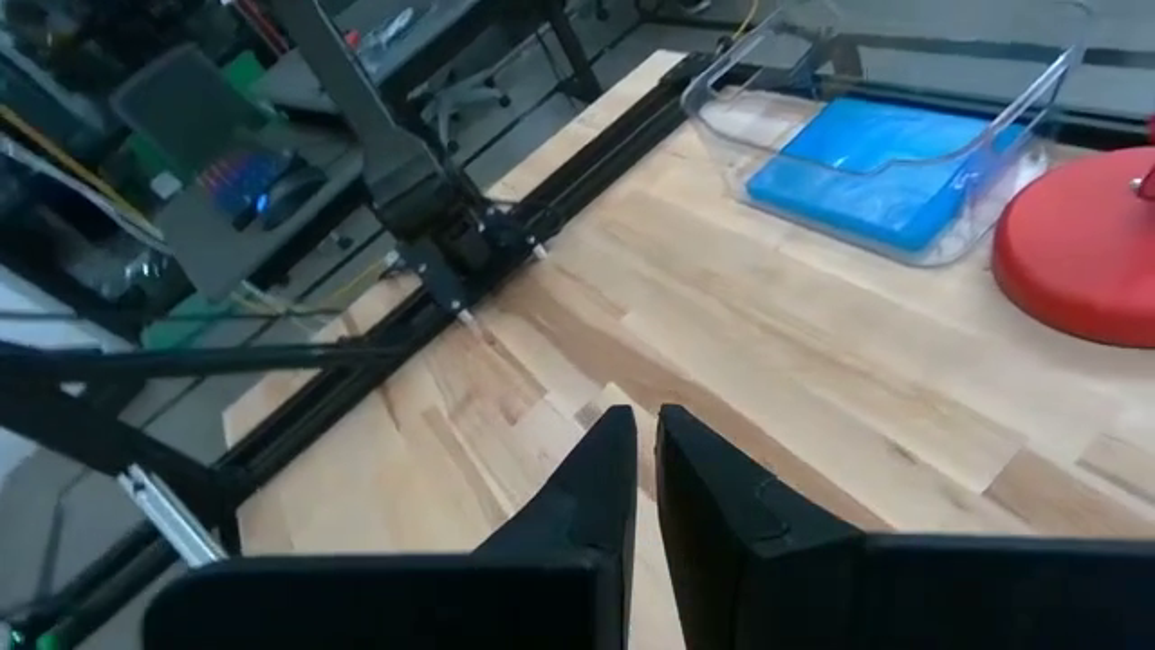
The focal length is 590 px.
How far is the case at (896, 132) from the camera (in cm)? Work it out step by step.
True size ≈ 32.4 cm
Edges: (699, 132), (1053, 132)
Size in pixels = 1053 − 699 = 354 px
Depth = focal length × true size / size in pixels = 590 × 32.4 / 354 = 54.0 cm
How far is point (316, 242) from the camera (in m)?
0.917
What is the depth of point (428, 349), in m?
0.632
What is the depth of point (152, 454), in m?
0.537
